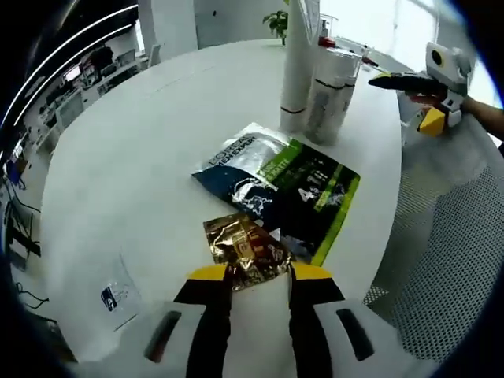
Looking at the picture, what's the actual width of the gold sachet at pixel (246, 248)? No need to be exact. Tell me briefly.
Approximately 5 cm.
